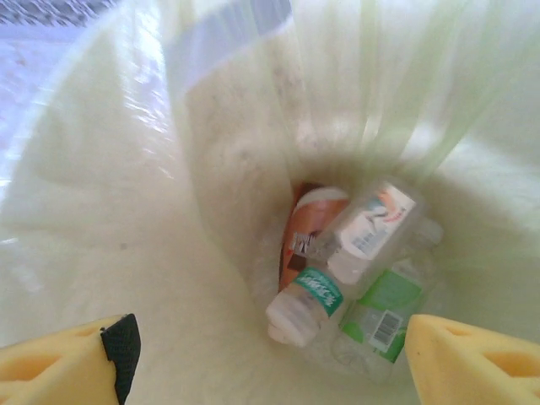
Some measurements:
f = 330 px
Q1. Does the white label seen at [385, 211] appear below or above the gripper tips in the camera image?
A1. Above.

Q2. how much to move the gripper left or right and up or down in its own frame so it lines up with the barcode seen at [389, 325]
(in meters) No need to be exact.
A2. right by 0.11 and down by 0.15

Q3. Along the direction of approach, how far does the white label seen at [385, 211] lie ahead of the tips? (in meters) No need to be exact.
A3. 0.19

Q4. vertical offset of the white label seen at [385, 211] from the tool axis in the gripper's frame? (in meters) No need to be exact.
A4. down by 0.06

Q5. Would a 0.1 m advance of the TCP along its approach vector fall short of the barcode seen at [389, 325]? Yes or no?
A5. Yes.

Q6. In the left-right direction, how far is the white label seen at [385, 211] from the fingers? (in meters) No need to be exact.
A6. right by 0.10

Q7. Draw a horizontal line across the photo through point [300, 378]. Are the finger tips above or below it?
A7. Above.

